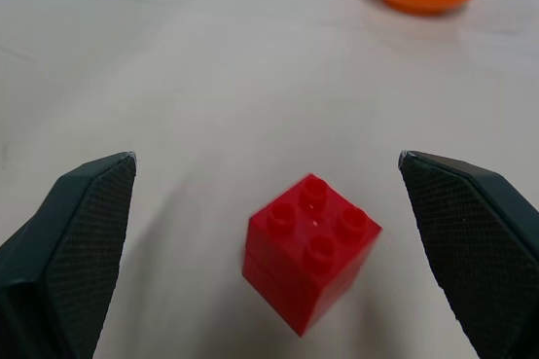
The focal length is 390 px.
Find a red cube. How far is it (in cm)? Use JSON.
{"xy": [312, 235], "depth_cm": 10.8}
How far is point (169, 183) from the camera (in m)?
0.164
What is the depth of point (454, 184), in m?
0.078
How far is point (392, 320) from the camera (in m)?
0.121
